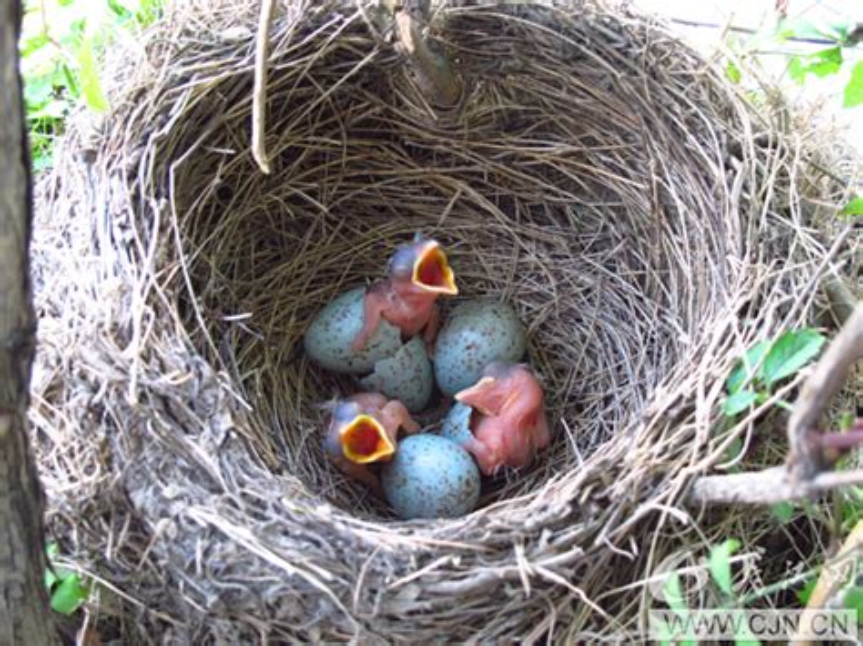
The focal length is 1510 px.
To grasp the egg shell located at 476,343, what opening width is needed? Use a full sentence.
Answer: The egg shell located at 476,343 is approximately 2.1 centimetres in width.
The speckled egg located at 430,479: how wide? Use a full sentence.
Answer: The speckled egg located at 430,479 is approximately 2.1 centimetres in width.
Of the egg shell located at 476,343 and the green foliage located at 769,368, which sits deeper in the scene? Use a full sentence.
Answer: Out of the egg shell located at 476,343 and the green foliage located at 769,368, the one further from the camera is the egg shell.
